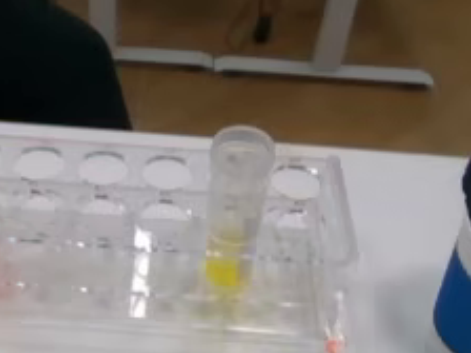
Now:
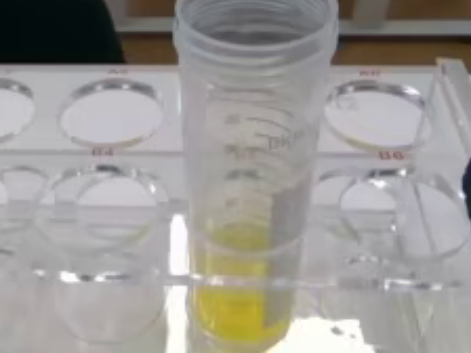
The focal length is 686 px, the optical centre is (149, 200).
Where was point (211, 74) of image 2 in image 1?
[222, 172]
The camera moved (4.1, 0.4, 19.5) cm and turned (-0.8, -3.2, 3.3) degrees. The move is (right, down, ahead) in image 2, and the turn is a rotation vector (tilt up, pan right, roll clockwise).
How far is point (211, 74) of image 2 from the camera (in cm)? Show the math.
Same point in image 1: (222, 172)
Lens distortion: small
With the camera's turn undone = (222, 172) rotated by (0.8, 3.2, -3.3) degrees = (259, 157)
Shift in y = 157 - 74 = 83 px
Pixels from centre = 157 - 200 = -43 px
Depth = (focal length * move down - pixels from centre * move ahead) / shift = (686 * 0.4 - (-43) * 19.5) / 83 = (274.4 - (-838.5)) / 83 = 1112.9 / 83 = 13.4 cm
